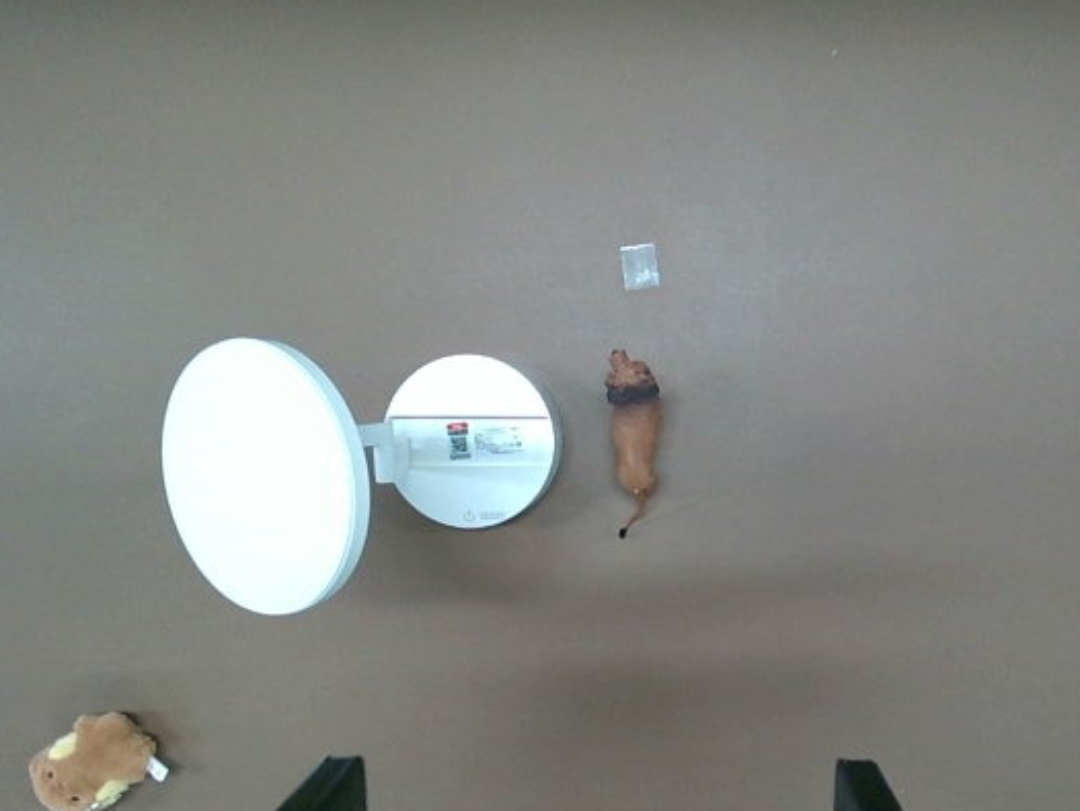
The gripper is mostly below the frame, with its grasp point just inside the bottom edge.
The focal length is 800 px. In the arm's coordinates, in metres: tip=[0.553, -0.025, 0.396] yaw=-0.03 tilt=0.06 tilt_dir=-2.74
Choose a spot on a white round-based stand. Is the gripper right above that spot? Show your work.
White round-based stand: pixel (265, 469)
Where the gripper would land: (668, 500)
Offset right in the picture ≈ -0.157 m
Offset up in the picture ≈ 0.051 m
Picture right, in the arm's axes = (cos(yaw), sin(yaw)) = (cos(-0.03), sin(-0.03)) = (1.000, -0.030)
Picture up, in the arm's axes = (-sin(yaw), cos(yaw)) = (0.030, 1.000)
Move = offset right * picture right + offset up * picture up = -0.157 * (1.000, -0.030) + 0.051 * (0.030, 1.000) = (-0.155, 0.056) m
New position = tip + move = (0.553, -0.025) + (-0.155, 0.056) = (0.398, 0.031) m
Distance to move = sqrt((-0.155)^2 + 0.056^2) = 0.165 m
Lined up (within 0.02 m)? 0.165 >= 0.02, so no
